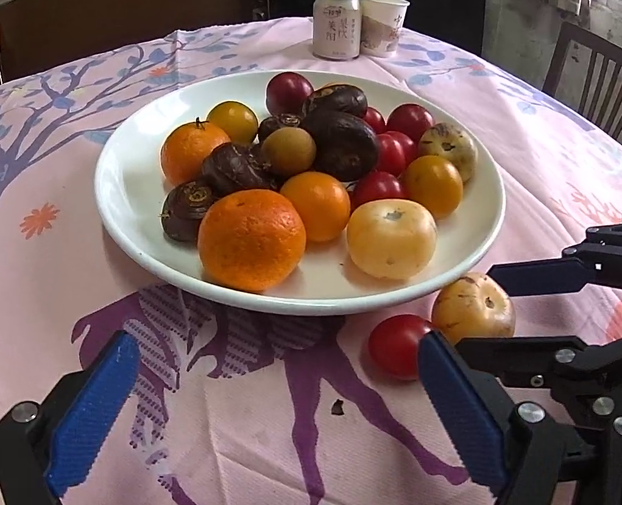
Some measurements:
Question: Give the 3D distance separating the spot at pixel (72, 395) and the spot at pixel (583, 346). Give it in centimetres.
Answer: Roughly 15.6 centimetres.

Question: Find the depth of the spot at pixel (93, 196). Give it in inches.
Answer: That's 9.0 inches.

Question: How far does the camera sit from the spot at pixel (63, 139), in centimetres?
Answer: Roughly 28.3 centimetres from the viewpoint.

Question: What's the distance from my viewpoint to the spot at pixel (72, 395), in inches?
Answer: It's 2.9 inches away.

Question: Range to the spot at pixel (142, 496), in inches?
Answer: Around 4.4 inches.

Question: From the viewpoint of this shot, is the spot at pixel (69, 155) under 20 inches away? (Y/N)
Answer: Y

